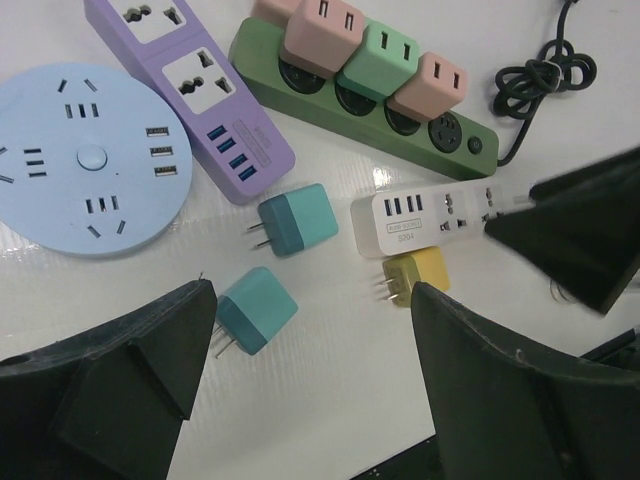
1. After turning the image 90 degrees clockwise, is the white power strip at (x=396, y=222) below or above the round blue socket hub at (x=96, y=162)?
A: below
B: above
A
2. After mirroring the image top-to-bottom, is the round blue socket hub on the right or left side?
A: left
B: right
A
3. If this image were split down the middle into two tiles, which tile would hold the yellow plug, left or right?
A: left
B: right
B
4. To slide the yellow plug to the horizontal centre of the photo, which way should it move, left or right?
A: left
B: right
A
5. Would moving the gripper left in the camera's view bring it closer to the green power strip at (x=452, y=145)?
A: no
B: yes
A
